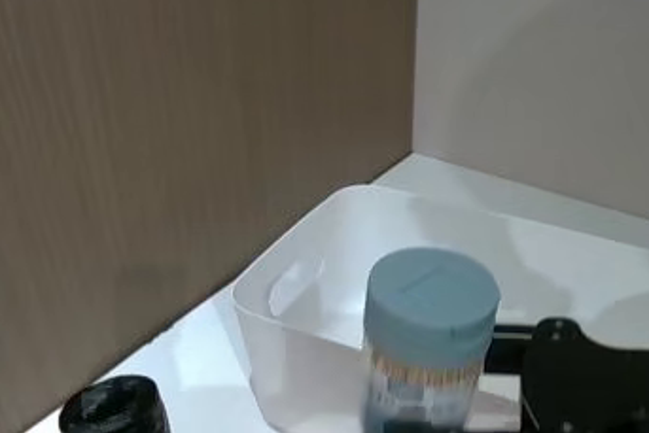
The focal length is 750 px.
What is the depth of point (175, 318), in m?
0.662
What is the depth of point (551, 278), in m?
0.601
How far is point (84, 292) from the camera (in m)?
0.561
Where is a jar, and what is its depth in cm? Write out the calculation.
Location: (434, 299)
Edges: (429, 421), (432, 247)
Size in pixels = sqrt((432 - 429)**2 + (421 - 247)**2) = 174 px
Real size ~ 6.8 cm
Distance from the camera = focal length * real size / size in pixels = 750 * 6.8 / 174 = 29.3 cm
